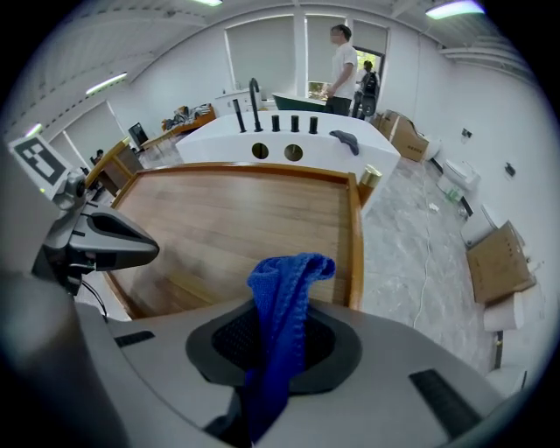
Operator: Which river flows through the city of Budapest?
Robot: The Danube
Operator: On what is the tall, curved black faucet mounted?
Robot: On the white basin-like fixture
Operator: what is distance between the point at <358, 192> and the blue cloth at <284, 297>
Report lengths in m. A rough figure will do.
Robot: 0.17 m
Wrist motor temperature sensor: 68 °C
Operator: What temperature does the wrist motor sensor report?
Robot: The wrist motor sensor reports 68 °C.
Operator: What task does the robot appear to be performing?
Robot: Handling or wiping with a cloth
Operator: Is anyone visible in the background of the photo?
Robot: Yes, people are standing in the background.
